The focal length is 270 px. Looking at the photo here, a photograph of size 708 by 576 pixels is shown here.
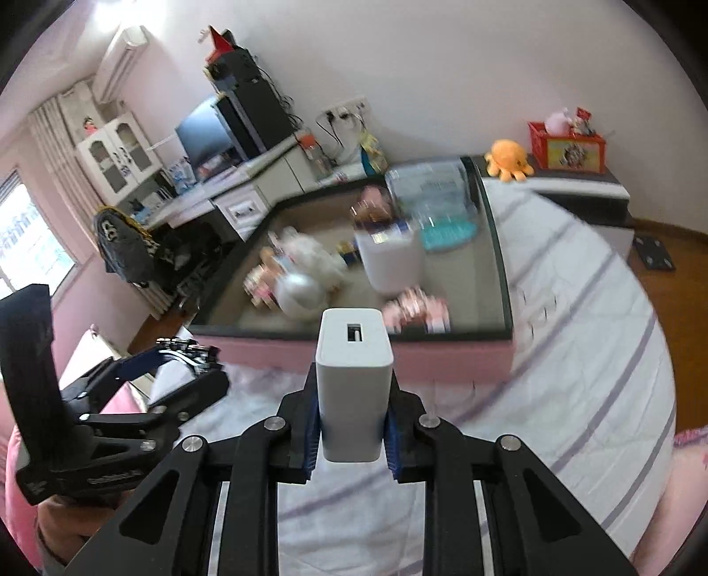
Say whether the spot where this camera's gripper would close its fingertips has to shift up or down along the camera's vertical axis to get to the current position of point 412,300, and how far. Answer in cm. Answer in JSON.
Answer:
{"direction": "up", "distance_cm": 3.9}

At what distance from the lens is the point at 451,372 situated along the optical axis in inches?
6.24

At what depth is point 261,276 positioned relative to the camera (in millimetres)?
292

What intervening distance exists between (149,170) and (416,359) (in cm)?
259.4

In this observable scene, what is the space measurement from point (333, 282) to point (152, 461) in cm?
20.8

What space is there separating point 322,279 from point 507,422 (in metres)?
0.191

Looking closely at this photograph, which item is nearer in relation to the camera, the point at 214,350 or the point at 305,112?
the point at 214,350

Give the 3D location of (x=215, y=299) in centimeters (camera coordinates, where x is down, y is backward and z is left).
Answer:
(-0.5, -27.7, 14.8)

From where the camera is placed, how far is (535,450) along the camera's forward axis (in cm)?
11.5

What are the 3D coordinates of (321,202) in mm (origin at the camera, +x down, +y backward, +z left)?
(-139, -357, 38)

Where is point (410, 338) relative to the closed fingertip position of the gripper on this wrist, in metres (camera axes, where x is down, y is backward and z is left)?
(-0.018, -0.015, -0.032)

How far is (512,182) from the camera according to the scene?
804mm

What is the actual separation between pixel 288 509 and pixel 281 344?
0.121 metres

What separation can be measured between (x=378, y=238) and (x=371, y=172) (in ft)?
3.612

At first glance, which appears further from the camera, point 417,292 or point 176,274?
point 176,274

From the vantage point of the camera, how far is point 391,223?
0.288 metres

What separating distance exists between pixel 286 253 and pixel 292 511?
23.7 cm

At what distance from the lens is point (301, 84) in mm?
1037

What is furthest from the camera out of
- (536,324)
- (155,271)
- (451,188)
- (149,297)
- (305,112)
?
(149,297)

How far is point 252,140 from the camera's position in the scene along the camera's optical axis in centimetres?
104.6

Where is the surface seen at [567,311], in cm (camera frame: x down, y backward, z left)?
(0.6, -15.9, -16.7)

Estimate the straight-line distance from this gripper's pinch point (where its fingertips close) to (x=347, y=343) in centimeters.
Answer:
5.0

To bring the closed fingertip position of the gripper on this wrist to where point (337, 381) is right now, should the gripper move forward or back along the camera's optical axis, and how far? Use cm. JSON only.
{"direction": "back", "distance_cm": 5.2}

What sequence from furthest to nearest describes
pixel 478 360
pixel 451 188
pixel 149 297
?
pixel 149 297
pixel 451 188
pixel 478 360

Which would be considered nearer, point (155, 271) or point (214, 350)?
point (214, 350)

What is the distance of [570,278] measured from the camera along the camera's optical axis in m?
0.173

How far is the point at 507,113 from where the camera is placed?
83.2 centimetres
